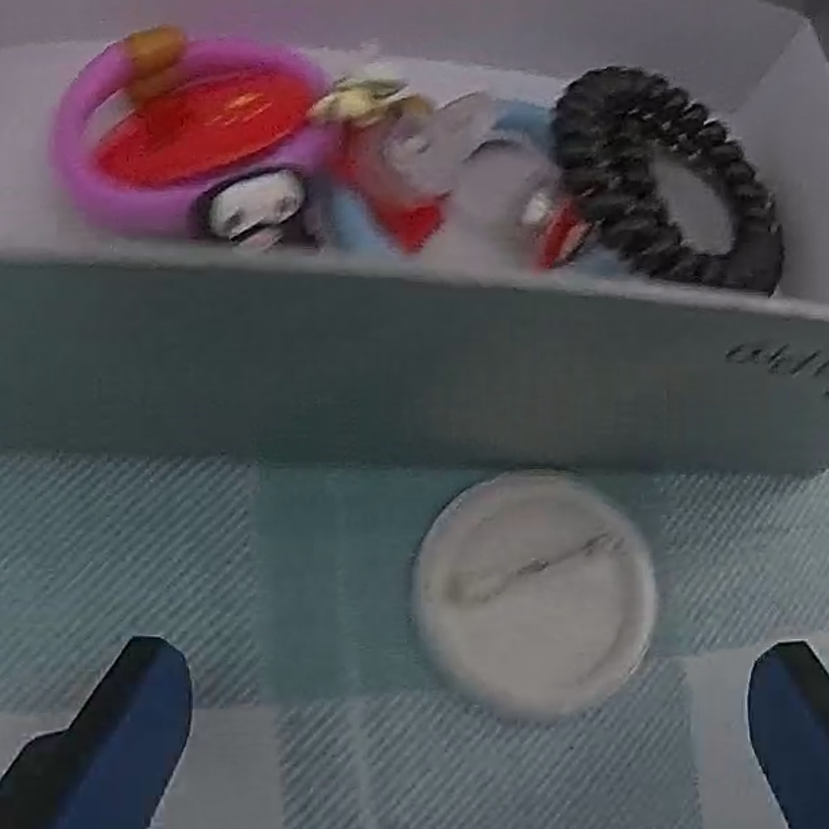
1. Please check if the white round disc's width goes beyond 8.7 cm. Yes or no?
no
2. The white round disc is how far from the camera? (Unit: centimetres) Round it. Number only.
14
